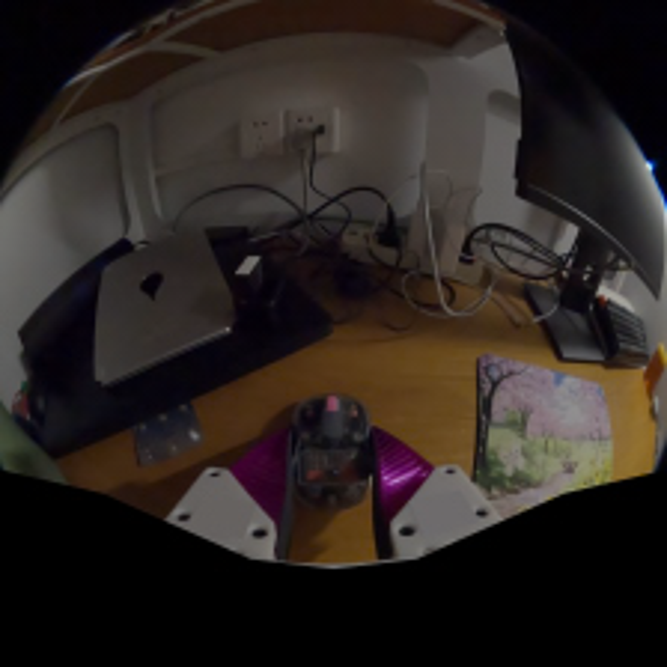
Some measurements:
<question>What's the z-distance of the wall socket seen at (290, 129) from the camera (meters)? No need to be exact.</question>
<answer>Looks like 0.33 m.</answer>
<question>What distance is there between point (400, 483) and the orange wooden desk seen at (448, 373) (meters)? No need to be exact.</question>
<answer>About 0.19 m.</answer>
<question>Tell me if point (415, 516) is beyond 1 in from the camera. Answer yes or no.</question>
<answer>Yes</answer>
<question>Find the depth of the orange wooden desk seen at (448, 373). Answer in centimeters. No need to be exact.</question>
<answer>Approximately 25 cm.</answer>
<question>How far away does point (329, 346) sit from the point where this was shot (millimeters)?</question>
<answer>Estimated at 280 mm.</answer>
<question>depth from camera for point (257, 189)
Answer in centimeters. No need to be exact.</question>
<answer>Roughly 43 cm.</answer>
